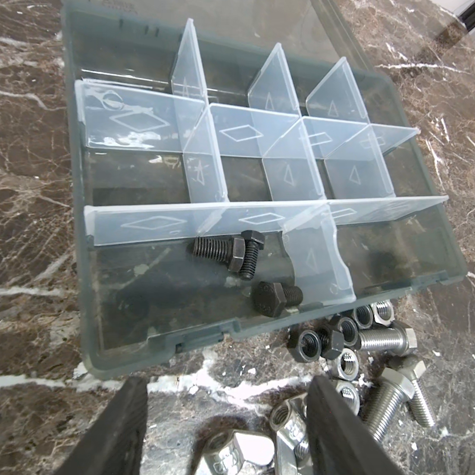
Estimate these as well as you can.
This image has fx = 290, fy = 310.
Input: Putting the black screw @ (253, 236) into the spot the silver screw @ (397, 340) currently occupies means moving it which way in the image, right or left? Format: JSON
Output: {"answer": "right"}
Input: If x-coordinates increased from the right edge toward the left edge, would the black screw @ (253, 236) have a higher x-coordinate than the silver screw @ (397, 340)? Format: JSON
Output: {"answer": "yes"}
